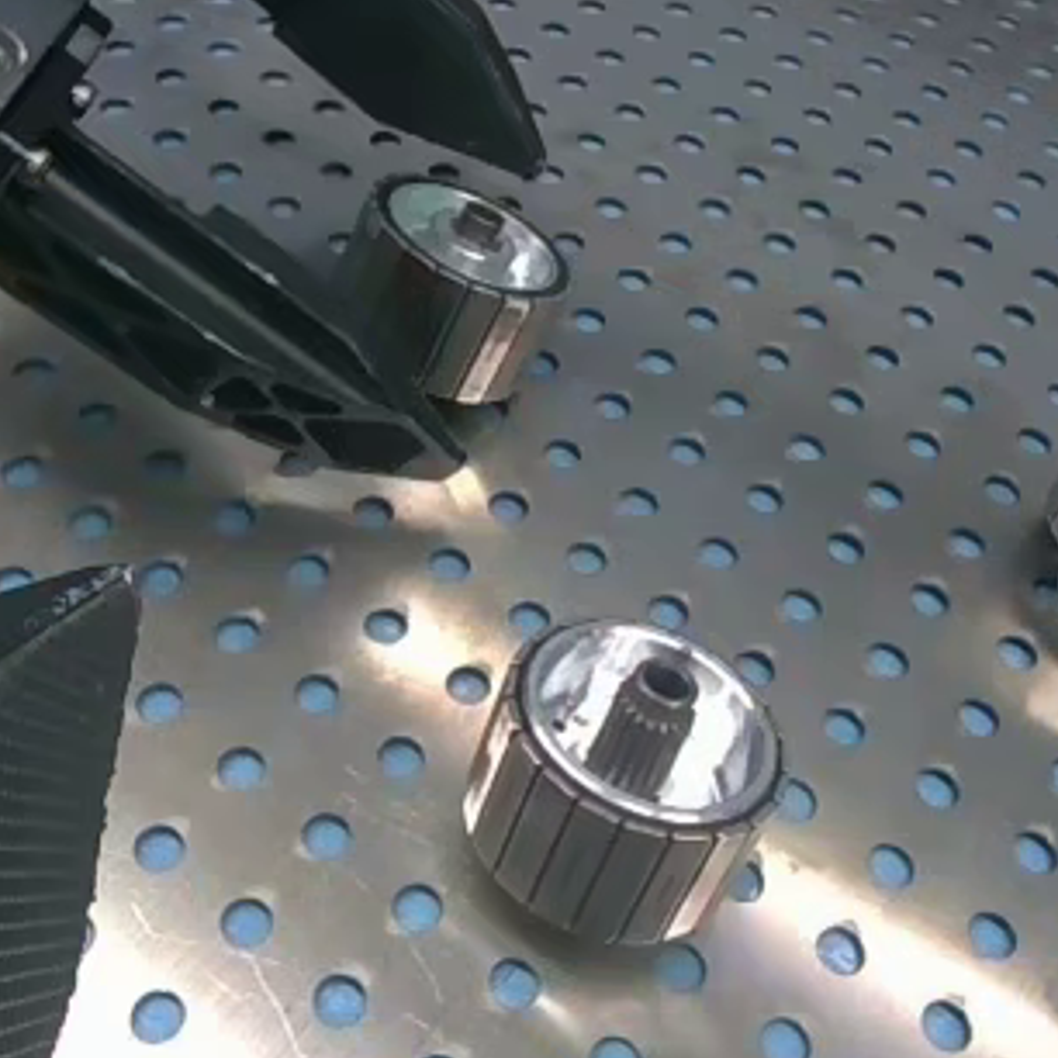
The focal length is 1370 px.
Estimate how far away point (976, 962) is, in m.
0.184
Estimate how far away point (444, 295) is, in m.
0.212
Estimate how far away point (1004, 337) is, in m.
0.277
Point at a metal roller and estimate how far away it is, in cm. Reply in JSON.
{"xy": [624, 779], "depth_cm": 16.3}
